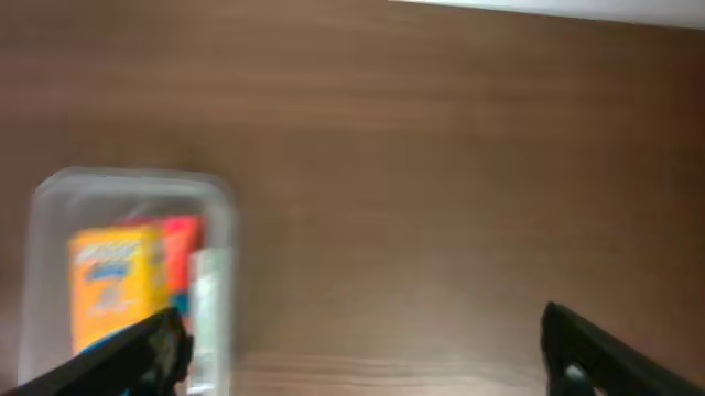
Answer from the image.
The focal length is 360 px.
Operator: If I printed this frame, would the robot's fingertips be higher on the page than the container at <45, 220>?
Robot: No
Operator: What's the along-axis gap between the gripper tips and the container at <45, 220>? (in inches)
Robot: 6.5 in
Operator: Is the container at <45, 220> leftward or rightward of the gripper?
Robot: Left
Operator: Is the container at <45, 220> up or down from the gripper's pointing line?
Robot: Down
